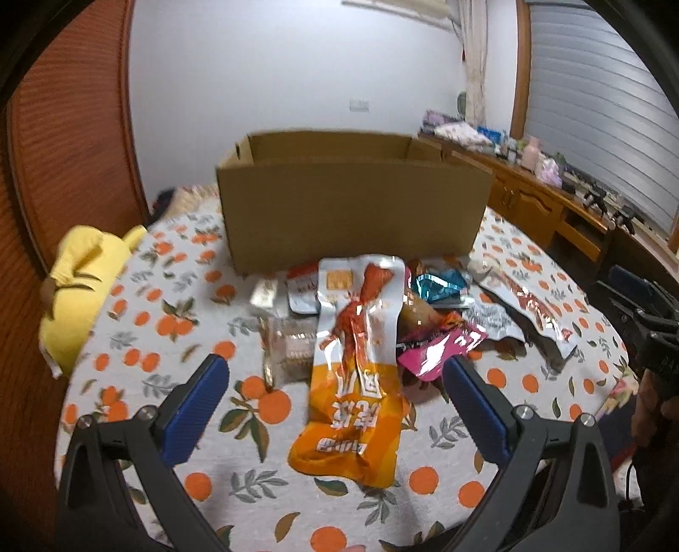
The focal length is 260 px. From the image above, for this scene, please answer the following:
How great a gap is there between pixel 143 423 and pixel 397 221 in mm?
273

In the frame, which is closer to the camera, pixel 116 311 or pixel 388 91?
pixel 116 311

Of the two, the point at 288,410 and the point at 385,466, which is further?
the point at 288,410

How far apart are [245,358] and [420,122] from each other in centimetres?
251.1

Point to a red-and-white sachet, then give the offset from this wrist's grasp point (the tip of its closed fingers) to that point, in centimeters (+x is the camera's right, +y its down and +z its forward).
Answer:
(302, 285), offset (-3.5, -3.1, 13.7)

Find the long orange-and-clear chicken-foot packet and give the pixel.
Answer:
(357, 365)

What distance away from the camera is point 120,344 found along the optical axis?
0.186 meters

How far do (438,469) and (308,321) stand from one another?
149 mm

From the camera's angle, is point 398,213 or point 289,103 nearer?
point 398,213

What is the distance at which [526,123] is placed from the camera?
1319mm

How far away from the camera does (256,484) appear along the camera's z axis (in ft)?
0.394

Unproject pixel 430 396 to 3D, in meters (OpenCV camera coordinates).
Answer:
(0.071, 0.087, 0.176)

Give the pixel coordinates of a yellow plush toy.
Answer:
(81, 289)

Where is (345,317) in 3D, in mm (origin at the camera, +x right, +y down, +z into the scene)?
(6, 25, 186)

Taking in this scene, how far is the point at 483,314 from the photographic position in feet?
0.719

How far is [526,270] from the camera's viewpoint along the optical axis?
31.7cm

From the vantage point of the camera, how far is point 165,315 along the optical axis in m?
0.222

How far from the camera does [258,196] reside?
221 mm

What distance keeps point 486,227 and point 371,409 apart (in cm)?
41.3

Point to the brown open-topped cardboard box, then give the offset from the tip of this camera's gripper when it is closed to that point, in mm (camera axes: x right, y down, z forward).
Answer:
[352, 212], offset (16, -103, 123)

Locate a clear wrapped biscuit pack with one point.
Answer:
(289, 350)

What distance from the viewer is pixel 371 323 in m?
0.181
